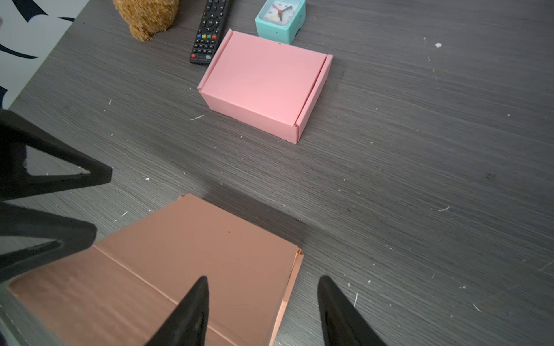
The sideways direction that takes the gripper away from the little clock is left.
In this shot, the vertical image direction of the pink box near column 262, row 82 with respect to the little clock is down.
